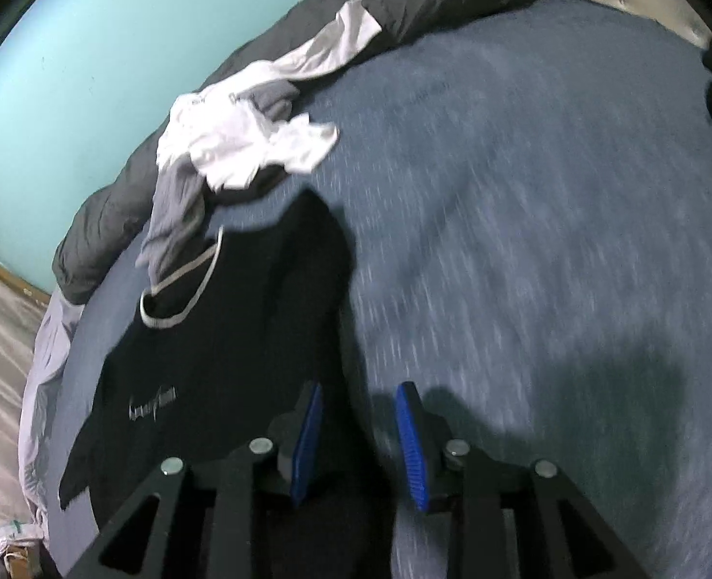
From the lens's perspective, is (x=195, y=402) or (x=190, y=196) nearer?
(x=195, y=402)

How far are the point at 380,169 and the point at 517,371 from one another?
20.3 centimetres

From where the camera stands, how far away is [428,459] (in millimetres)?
71

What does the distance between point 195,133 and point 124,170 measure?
0.53 m

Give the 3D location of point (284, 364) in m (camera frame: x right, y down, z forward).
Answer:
(-0.042, 0.043, 0.168)

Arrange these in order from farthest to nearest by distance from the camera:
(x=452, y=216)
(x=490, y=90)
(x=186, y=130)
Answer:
(x=186, y=130), (x=490, y=90), (x=452, y=216)

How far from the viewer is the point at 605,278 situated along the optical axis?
0.369 feet

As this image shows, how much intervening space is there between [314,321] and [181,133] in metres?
0.56

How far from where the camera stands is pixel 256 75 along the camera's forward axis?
0.47 metres

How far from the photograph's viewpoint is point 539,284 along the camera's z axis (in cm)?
13.2

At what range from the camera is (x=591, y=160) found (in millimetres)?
146

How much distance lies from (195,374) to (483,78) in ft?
1.41

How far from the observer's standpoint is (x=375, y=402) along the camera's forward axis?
0.15 meters

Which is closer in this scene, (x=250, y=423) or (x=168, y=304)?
(x=250, y=423)

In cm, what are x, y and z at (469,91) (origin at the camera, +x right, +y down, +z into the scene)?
(12.5, -22.5, 26.4)

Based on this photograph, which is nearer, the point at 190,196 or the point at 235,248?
the point at 235,248

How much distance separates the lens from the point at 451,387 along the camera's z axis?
132 millimetres

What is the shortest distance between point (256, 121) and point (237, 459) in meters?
0.51

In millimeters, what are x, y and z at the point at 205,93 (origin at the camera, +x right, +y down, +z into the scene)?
(-363, -485, 542)

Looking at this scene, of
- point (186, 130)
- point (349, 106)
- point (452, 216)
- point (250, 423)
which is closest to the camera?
point (250, 423)

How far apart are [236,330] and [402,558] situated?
18.3 cm

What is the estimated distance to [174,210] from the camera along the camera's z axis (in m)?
0.39

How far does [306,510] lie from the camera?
0.12m
